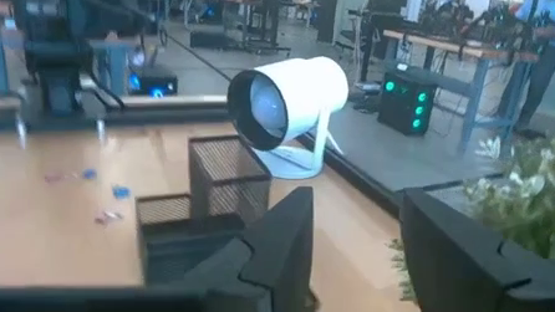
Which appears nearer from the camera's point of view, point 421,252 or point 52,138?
point 421,252

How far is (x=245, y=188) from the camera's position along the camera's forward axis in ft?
1.271

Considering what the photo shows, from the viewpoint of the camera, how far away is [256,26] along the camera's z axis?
176.34 inches

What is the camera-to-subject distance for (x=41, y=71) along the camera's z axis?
65.8 cm

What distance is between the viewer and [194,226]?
39.4 centimetres

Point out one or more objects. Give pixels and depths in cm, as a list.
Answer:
- blue shirt [554, 16]: 304.0 cm

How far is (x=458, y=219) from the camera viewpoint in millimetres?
80

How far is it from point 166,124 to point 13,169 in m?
0.256

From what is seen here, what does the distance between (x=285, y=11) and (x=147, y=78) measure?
2204 mm

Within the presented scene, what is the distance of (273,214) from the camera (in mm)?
86

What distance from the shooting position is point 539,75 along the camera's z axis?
10.510 ft

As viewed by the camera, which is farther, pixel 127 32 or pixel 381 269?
pixel 127 32

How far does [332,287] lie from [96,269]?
0.213m

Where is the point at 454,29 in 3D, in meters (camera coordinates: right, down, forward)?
(1.473, -1.055, 3.159)

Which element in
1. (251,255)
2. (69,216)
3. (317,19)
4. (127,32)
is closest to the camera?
(251,255)

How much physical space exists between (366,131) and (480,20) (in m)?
1.360

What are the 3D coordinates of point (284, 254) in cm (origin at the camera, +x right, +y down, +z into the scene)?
(0.1, 1.6, 6.8)

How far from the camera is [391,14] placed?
3721 millimetres
